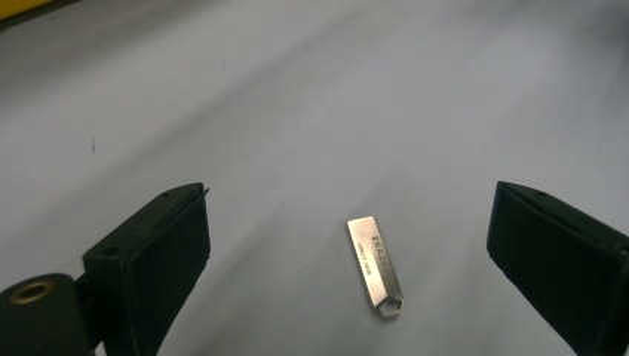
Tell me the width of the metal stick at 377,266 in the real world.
0.5 inches
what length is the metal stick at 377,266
1.5 inches
